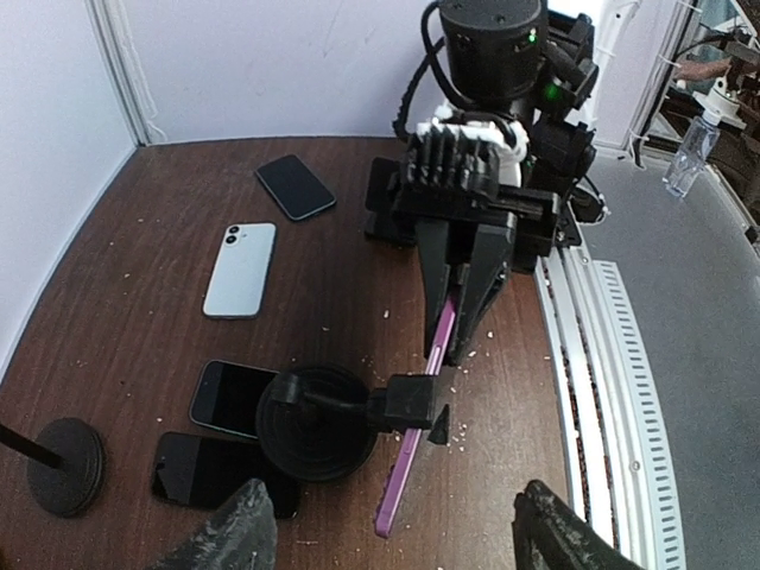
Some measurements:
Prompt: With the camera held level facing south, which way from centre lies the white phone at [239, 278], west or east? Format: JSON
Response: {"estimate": "east"}

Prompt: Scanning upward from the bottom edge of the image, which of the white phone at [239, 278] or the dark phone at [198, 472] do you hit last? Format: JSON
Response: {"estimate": "the white phone"}

